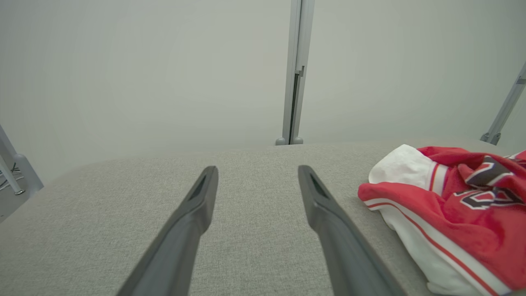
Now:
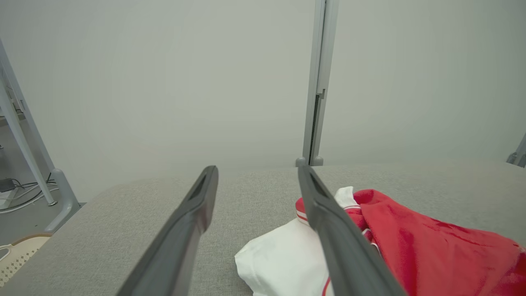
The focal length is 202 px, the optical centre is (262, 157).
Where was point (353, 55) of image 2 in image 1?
[333, 30]
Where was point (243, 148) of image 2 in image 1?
[221, 129]
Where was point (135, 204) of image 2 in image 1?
[94, 185]
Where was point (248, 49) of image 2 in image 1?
[222, 20]
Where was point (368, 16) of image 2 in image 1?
out of view
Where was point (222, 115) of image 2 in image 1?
[196, 94]
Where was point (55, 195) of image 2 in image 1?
[22, 183]
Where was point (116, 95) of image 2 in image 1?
[78, 71]
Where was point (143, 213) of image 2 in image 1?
[101, 195]
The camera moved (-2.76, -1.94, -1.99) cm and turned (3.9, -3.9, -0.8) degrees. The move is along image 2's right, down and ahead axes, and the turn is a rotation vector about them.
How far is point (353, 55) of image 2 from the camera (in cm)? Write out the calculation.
In image 1: (333, 30)
Lens distortion: small
With the camera's turn undone = (333, 30) rotated by (-3.9, 3.9, 0.8) degrees = (347, 46)
Parallax in y = 46 - 55 = -9 px, too small to triangulate
Estimated depth ≈ 65.5 cm
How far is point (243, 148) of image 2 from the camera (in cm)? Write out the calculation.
In image 1: (221, 129)
Lens distortion: small
With the camera's turn undone = (221, 129) rotated by (-3.9, 3.9, 0.8) degrees = (236, 143)
Parallax in x = 236 - 243 = -7 px, too small to triangulate
Estimated depth ≈ 77.6 cm
